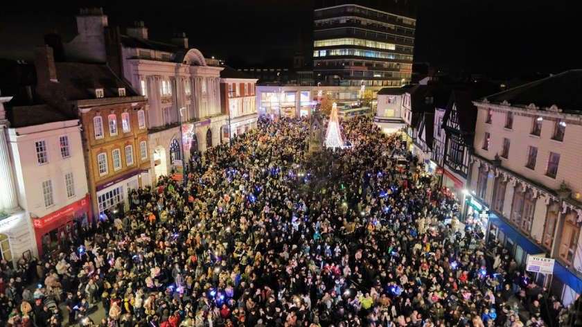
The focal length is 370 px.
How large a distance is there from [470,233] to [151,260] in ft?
51.7

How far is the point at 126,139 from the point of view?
27.1 m

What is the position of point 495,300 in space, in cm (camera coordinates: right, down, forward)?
(771, 517, 1379)

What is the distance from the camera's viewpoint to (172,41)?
44.7 metres

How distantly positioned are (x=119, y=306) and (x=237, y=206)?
963cm

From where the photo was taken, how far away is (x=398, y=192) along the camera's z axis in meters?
24.6

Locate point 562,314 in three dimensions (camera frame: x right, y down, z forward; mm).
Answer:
(9816, 5439, 13180)

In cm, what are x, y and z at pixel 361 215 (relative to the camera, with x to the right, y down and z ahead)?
(415, 309, 2156)

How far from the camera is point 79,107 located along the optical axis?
22250 millimetres

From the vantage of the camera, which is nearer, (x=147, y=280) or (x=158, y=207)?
(x=147, y=280)

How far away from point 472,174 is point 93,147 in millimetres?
24964

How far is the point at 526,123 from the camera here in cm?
1894

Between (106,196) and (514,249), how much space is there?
25131 mm

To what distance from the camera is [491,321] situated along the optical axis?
479 inches

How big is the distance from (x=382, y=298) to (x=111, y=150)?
2076cm

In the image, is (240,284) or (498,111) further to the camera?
(498,111)

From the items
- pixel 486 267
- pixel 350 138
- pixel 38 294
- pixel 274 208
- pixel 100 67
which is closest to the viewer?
pixel 38 294

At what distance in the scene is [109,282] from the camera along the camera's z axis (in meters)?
15.0

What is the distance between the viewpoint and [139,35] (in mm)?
36688

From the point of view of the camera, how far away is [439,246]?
16984 mm

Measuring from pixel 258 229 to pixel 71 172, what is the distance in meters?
12.1

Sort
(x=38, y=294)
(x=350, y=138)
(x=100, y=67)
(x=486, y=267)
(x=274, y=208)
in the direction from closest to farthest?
(x=38, y=294) < (x=486, y=267) < (x=274, y=208) < (x=100, y=67) < (x=350, y=138)
